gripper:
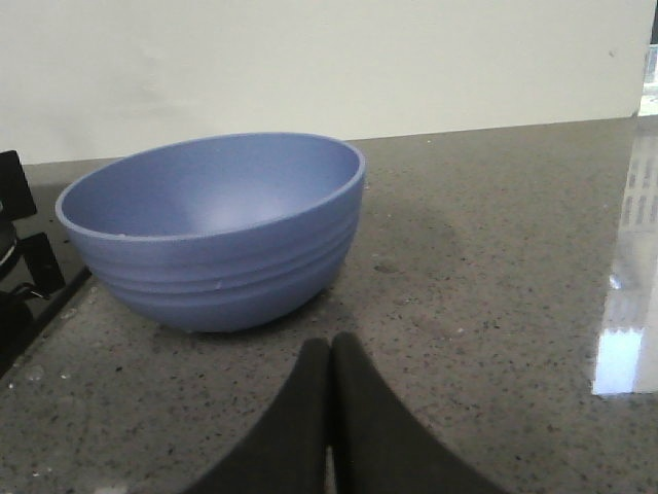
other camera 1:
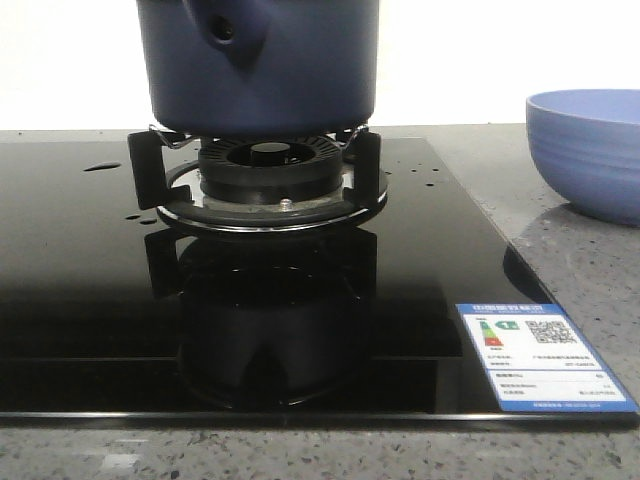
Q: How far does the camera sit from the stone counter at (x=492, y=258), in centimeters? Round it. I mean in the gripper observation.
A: 30
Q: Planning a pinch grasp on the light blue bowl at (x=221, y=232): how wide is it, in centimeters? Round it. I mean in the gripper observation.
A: 12
